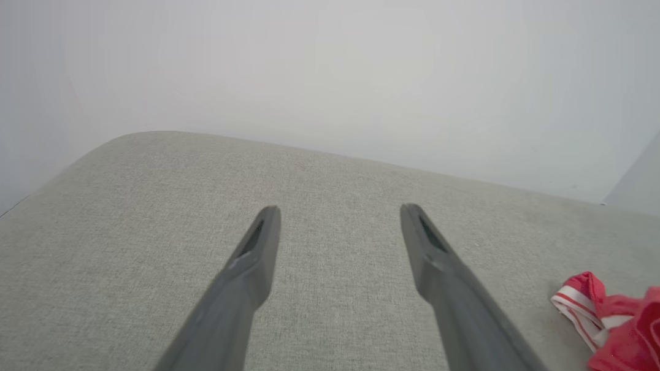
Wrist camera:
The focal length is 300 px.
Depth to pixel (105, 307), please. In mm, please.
203 millimeters

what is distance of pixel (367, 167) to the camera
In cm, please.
38.3 centimeters

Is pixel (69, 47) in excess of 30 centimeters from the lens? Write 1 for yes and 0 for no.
1

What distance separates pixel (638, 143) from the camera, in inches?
22.0 inches

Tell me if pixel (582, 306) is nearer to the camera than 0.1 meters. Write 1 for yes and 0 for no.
0

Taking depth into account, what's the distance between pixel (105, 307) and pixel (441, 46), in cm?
51.3 centimeters

